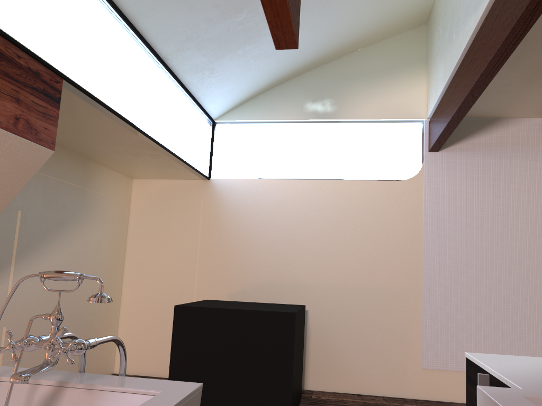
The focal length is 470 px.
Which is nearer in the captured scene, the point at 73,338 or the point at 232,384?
the point at 73,338

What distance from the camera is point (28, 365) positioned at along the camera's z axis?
3286mm

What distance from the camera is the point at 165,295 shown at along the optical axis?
4527 millimetres

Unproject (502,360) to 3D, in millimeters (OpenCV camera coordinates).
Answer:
(571, 343, 1159)

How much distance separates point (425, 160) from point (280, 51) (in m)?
1.64

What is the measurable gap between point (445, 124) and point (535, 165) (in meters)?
1.20

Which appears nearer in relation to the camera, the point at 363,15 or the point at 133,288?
the point at 363,15

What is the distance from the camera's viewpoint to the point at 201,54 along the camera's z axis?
360cm

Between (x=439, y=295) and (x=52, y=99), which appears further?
(x=439, y=295)

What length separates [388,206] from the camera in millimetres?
4302

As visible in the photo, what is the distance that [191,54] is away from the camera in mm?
3523

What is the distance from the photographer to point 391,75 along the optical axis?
4.51 meters

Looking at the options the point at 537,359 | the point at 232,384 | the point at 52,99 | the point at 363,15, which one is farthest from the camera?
the point at 363,15

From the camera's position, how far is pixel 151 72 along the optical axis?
333 centimetres

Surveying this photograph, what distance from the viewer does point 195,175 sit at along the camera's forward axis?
444 cm

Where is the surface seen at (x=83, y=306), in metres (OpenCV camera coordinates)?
(-1.57, 0.71, 3.94)

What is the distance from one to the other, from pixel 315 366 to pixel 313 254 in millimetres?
1010

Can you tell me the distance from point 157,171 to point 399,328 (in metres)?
2.61

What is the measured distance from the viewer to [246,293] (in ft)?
14.5

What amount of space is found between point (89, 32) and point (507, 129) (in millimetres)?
3567

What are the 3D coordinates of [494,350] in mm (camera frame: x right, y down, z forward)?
(1918, 1103, 4022)

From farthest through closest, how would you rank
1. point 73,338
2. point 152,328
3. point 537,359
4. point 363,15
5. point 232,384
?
point 152,328
point 363,15
point 232,384
point 73,338
point 537,359

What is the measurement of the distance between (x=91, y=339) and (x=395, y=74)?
13.0ft
